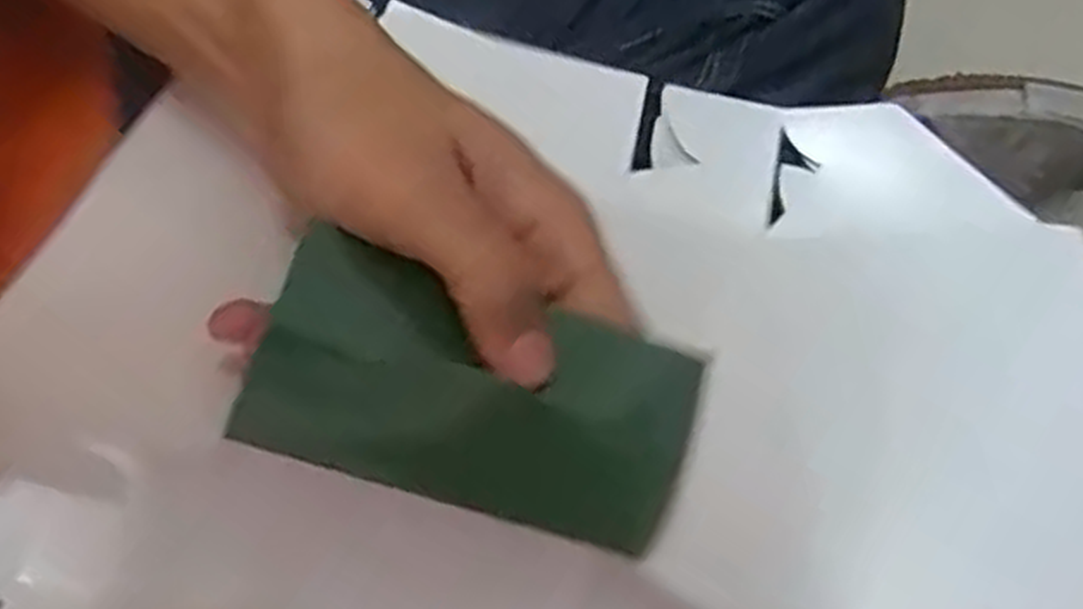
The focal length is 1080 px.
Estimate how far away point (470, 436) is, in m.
0.254
